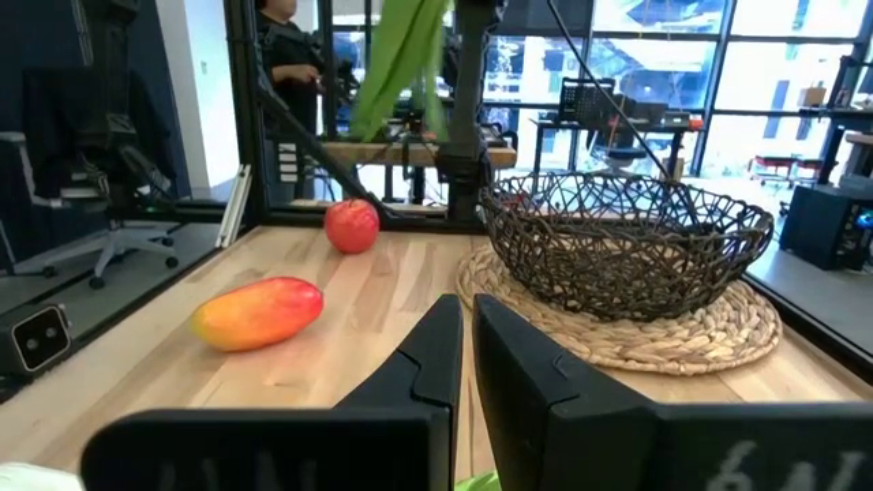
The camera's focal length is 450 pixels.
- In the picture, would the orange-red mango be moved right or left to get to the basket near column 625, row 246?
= right
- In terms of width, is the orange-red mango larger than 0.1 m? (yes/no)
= No.
